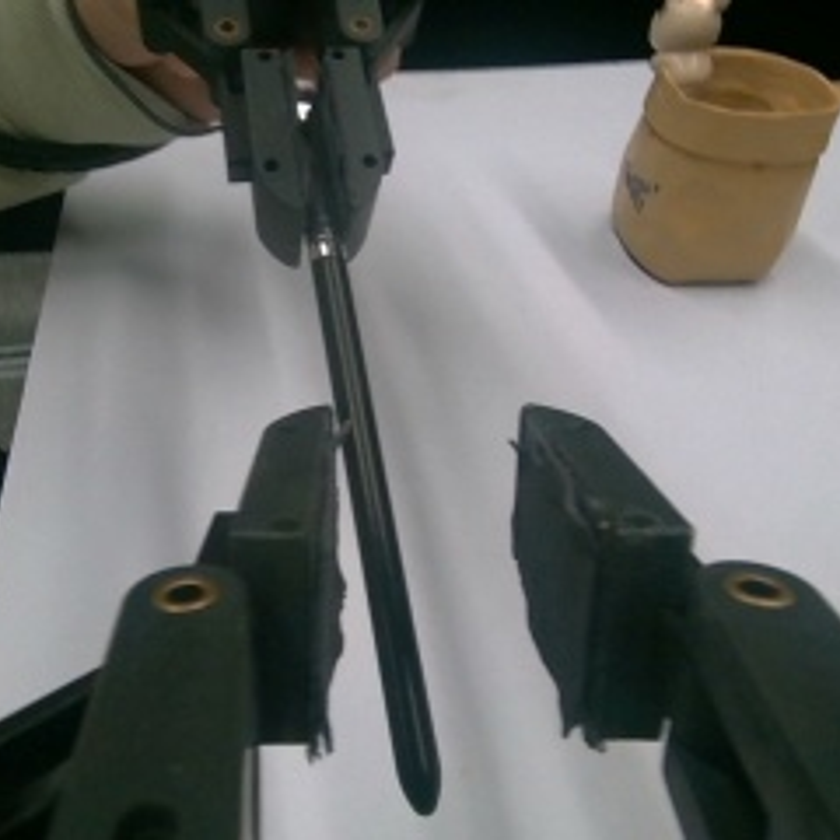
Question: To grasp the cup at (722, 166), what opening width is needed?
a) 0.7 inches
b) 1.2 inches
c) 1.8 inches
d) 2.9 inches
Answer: d) 2.9 inches

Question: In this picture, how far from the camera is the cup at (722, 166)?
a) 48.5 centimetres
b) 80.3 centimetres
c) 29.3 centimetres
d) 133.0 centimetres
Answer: c) 29.3 centimetres

